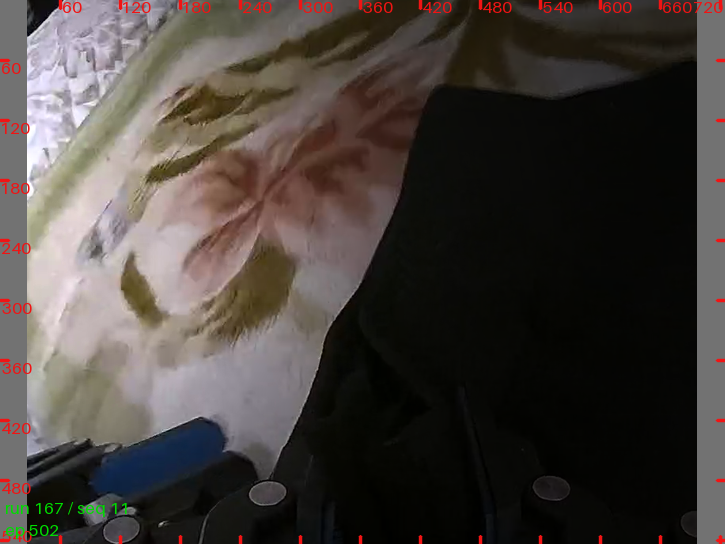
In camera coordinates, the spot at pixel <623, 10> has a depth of 0.214 m.
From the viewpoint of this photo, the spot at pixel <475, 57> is 0.268 m away.
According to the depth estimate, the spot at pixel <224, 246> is 0.286 m from the camera.
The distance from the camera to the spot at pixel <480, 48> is 0.271 m.
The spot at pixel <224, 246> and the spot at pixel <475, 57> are 0.189 m apart.
